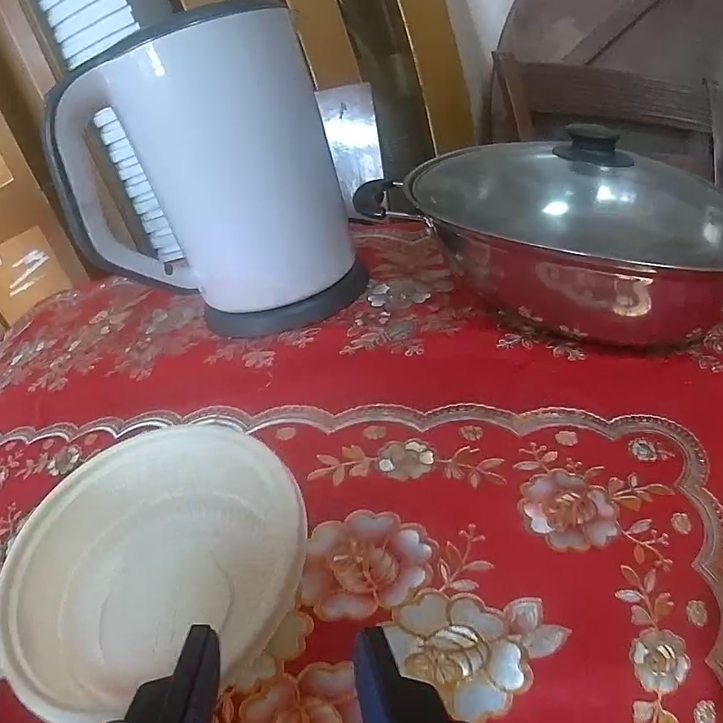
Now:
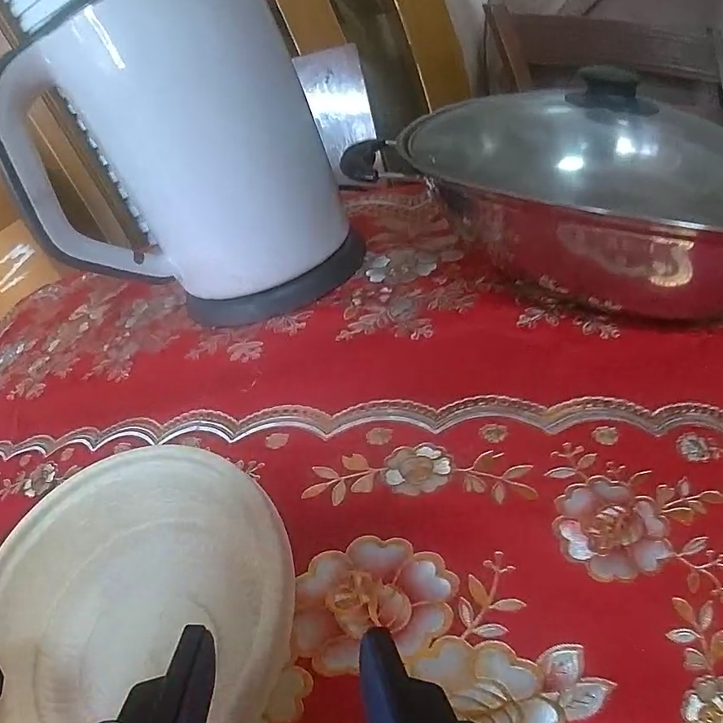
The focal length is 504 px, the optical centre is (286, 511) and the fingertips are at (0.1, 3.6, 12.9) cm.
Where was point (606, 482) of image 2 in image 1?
[565, 474]
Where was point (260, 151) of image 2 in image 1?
[285, 183]
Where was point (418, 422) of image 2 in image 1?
[408, 422]
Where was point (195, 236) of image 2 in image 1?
[220, 254]
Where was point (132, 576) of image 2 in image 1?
[157, 536]
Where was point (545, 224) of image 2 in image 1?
[526, 262]
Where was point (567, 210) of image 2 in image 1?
[545, 251]
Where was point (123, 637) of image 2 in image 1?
[142, 592]
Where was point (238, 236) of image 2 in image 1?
[258, 257]
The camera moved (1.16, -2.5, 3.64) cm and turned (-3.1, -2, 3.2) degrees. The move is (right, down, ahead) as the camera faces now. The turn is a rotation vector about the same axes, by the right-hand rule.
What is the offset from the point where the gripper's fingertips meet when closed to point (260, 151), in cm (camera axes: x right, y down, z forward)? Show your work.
In image 1: (285, 183)
Lens distortion: too large to triangulate
Depth by eye ≈ 23.3 cm
Right of the camera ≈ -1.5 cm
Down from the camera ≈ -20.5 cm
Offset = (right, down, depth) − fingertips = (-1.5, -20.5, 23.3) − (0.1, 3.6, 12.9) = (-1.6, -24.1, 10.4) cm
Would the fingertips close on that exact spot? no
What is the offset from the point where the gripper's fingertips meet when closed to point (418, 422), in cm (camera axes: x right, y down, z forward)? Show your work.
In image 1: (408, 422)
Lens distortion: small
With the camera's turn undone = (408, 422) rotated by (3.1, 2, -3.2) degrees = (422, 385)
Shift in y = 385 − 422 = -37 px
Pixels from centre = 385 − 511 = -126 px
Depth = (focal length × move down − pixels from centre × move ahead) ÷ shift = (504 × (-2.5) − (-126) × 3.64) ÷ (-37) = (-1260 − (-458.64)) ÷ (-37) = -801.36 ÷ (-37) = 21.7 cm
Right of the camera ≈ 5.9 cm
Down from the camera ≈ -4.0 cm
Offset = (right, down, depth) − fingertips = (5.9, -4.0, 21.7) − (0.1, 3.6, 12.9) = (5.8, -7.6, 8.8) cm
Would the fingertips close on that exact spot? no
